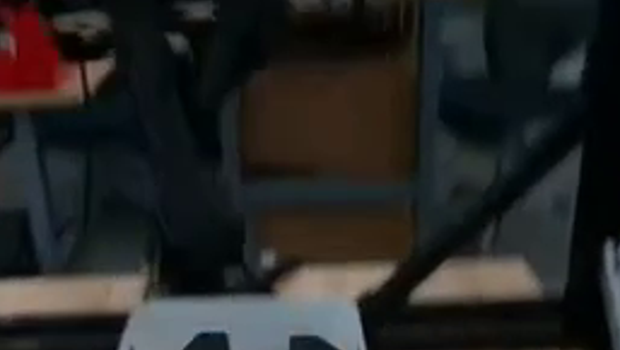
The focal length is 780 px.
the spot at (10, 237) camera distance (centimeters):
250.7
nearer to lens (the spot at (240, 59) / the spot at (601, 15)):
spot at (240, 59)
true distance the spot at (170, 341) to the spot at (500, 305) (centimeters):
33.8
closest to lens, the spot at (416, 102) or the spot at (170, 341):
spot at (170, 341)
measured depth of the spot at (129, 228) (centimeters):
285.3
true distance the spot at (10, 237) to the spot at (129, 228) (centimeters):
47.6
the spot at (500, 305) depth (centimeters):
80.9
